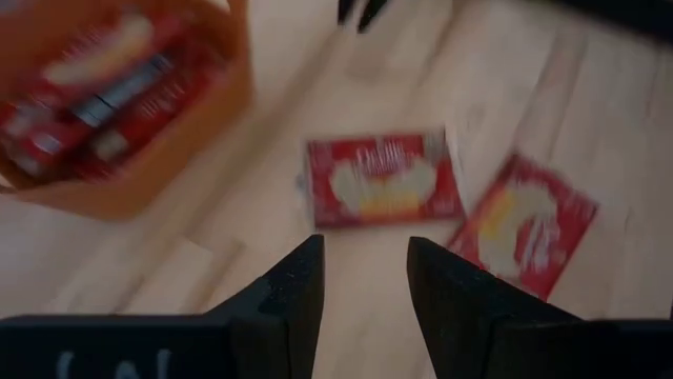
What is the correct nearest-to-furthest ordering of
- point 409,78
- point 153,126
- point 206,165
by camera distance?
point 153,126 < point 206,165 < point 409,78

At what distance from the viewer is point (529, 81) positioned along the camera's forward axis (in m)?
0.447

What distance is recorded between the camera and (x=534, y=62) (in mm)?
460

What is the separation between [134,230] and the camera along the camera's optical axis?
1.138ft

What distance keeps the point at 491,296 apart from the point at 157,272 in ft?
1.126

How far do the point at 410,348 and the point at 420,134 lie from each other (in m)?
0.235

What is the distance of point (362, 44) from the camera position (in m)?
0.458

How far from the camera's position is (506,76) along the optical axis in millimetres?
448

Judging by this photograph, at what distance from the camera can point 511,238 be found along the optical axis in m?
0.351

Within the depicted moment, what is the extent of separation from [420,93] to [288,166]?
193 mm

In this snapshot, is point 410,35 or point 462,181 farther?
point 410,35

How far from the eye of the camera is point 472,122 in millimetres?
418

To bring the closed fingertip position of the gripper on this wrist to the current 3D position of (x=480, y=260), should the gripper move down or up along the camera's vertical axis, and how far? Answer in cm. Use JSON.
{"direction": "down", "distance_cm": 4.9}

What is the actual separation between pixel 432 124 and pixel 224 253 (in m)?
0.280

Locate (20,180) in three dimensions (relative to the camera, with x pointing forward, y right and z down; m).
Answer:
(0.294, -0.278, -0.010)

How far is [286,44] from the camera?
45.1 centimetres

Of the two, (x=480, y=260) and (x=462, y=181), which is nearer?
(x=480, y=260)

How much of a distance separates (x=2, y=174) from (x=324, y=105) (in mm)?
311

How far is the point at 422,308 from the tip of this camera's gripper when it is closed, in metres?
0.026

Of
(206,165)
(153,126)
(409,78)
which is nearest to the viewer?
(153,126)

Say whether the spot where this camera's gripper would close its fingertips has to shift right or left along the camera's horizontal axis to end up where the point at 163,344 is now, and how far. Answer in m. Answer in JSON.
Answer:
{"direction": "left", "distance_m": 0.028}

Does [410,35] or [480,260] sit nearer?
[480,260]

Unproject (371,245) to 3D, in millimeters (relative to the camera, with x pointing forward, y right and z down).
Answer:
(354, 34, 55)

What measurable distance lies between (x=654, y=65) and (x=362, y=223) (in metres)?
0.473

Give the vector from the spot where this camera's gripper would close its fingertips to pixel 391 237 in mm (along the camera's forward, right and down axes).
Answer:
(248, 45, 28)

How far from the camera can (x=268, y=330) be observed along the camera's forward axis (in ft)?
0.160

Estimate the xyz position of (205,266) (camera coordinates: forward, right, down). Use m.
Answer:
(0.337, -0.133, 0.074)
